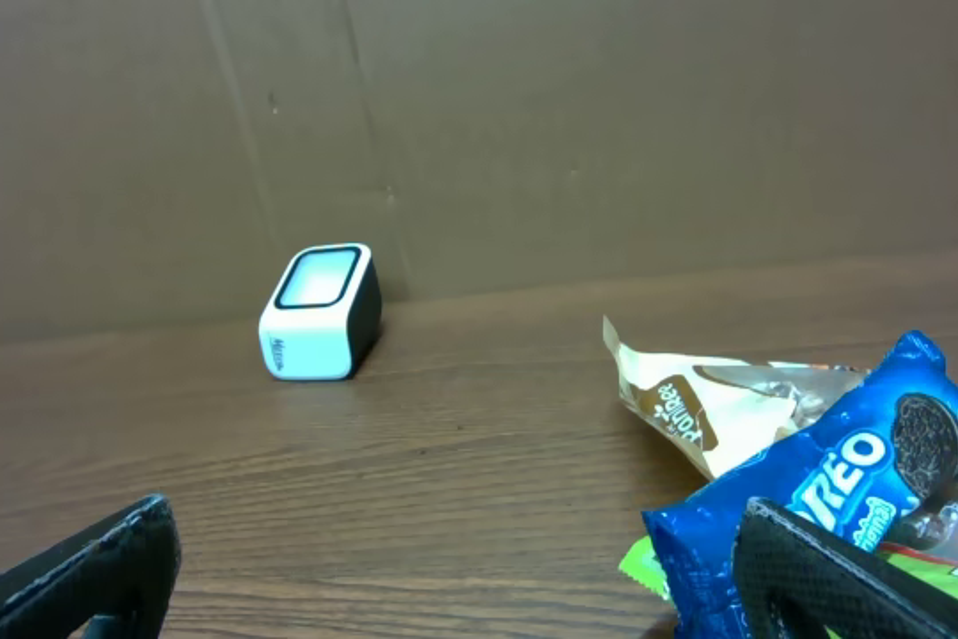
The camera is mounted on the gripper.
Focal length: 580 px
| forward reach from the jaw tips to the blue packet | 0.10 m |
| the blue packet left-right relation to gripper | right |
